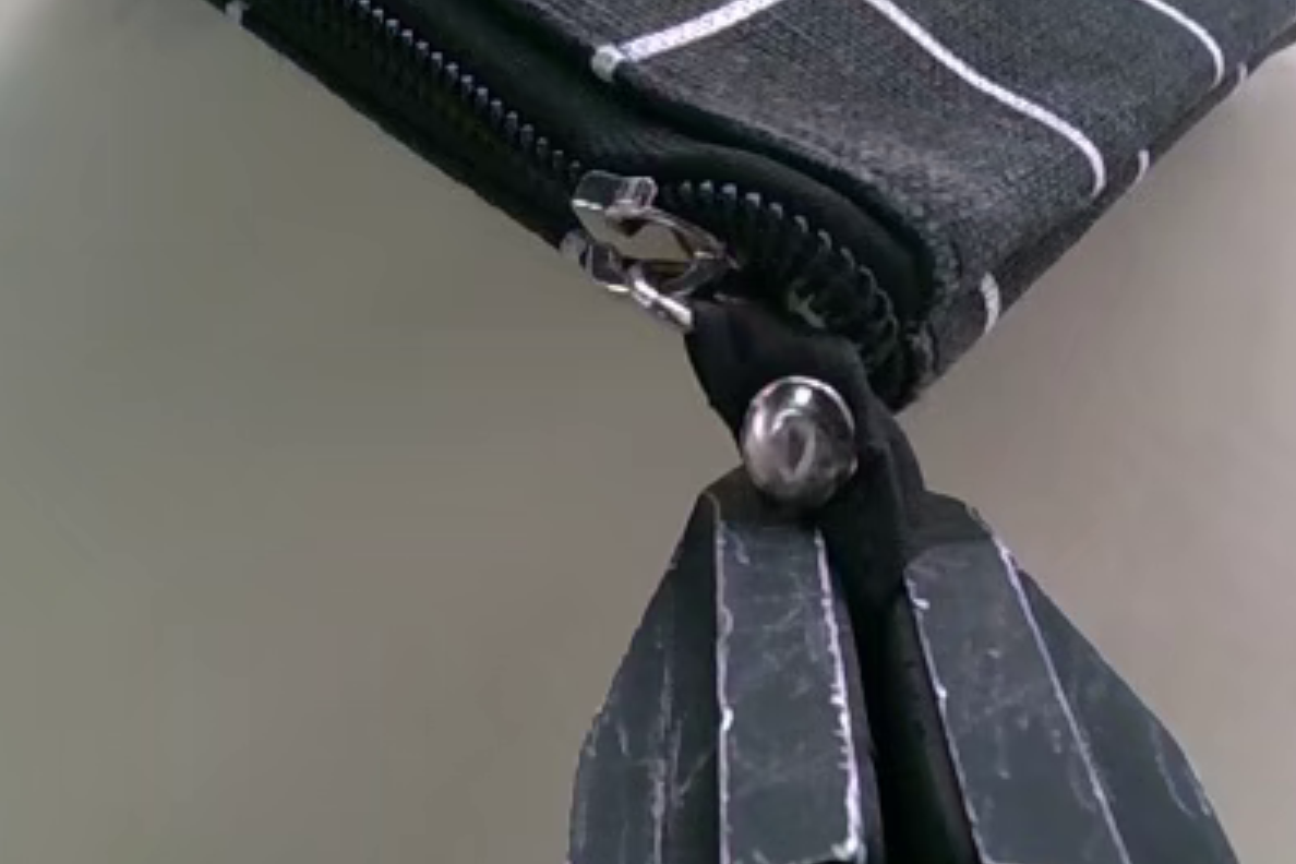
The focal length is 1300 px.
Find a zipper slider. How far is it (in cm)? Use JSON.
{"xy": [639, 250], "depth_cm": 9.7}
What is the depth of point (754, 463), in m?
0.085
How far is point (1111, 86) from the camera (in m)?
0.133
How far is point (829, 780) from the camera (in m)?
0.062
